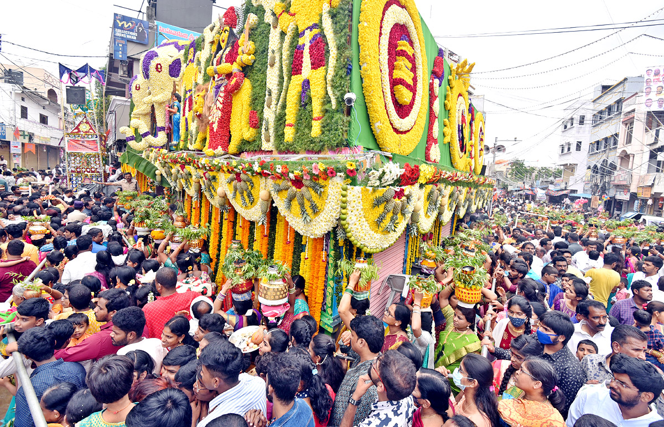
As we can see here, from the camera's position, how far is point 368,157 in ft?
16.5

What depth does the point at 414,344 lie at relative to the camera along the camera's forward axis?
3420 mm

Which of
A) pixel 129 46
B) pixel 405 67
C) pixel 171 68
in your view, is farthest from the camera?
pixel 129 46

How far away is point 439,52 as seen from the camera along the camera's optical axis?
28.8 ft

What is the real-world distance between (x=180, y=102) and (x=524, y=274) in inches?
462

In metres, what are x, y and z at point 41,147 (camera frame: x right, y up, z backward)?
(-31.00, 7.03, -35.47)

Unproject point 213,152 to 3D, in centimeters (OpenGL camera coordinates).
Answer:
(-294, 151, -822)

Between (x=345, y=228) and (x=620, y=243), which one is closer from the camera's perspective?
(x=345, y=228)

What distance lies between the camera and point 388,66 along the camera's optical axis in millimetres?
6027

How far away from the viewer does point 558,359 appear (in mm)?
3242

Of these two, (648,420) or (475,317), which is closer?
(648,420)

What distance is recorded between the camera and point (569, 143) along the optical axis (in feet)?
127

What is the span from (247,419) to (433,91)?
7.96 metres

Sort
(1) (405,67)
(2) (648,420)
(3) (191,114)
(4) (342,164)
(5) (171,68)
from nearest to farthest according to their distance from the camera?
(2) (648,420)
(4) (342,164)
(1) (405,67)
(3) (191,114)
(5) (171,68)

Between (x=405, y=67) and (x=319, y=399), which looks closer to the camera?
(x=319, y=399)

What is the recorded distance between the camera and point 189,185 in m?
9.45

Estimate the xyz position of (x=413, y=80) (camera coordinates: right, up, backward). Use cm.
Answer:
(164, 268, -667)

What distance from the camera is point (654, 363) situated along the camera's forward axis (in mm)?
3580

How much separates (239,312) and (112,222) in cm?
640

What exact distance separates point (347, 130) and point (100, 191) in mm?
17538

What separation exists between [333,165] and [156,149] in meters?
10.5

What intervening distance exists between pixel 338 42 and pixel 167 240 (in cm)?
528

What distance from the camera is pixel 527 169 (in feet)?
179
